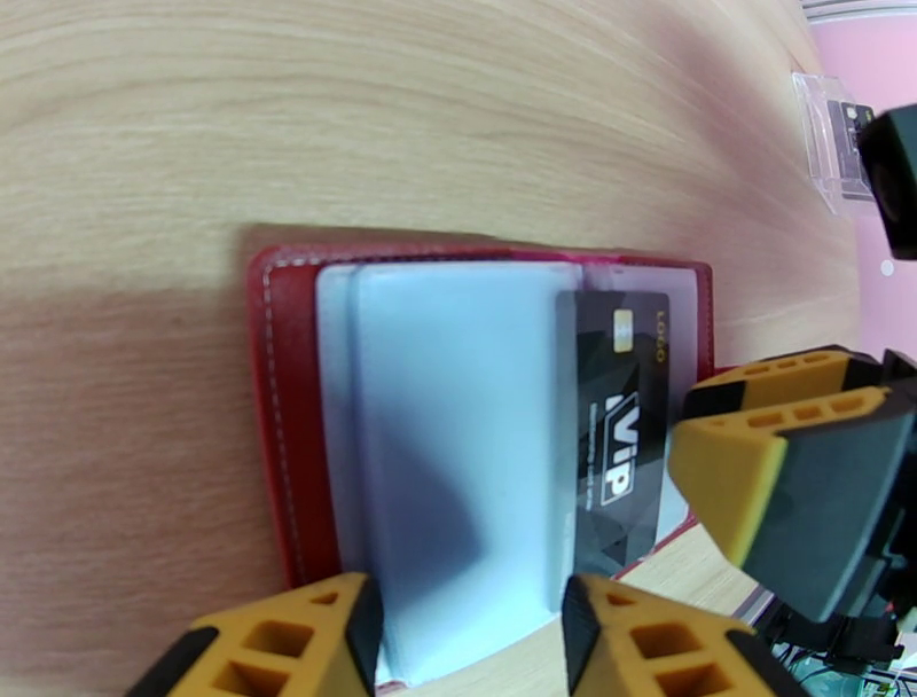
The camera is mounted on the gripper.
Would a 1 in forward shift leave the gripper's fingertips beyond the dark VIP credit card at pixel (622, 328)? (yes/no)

no

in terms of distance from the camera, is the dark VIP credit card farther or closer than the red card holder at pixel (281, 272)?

farther

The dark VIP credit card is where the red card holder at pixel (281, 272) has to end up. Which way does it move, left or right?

right

